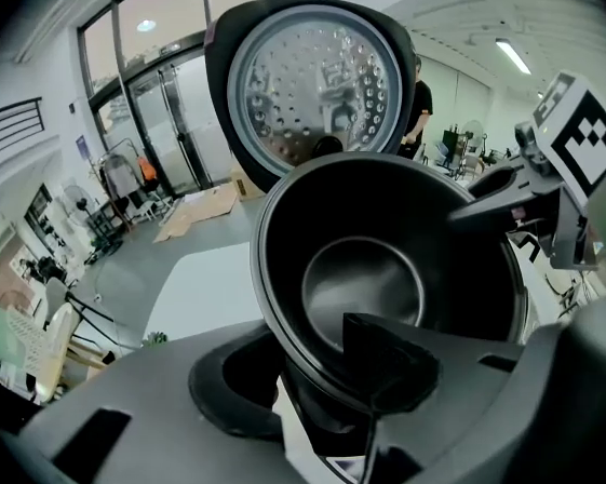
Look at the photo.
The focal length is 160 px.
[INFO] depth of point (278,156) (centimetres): 20.0
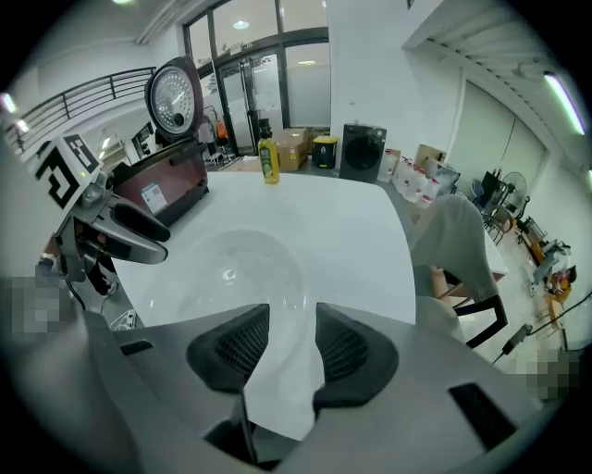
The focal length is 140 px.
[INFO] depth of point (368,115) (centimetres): 176.1
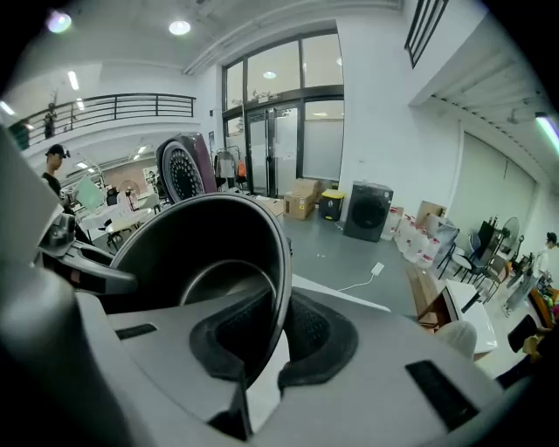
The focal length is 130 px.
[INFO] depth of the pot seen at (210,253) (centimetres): 18.6
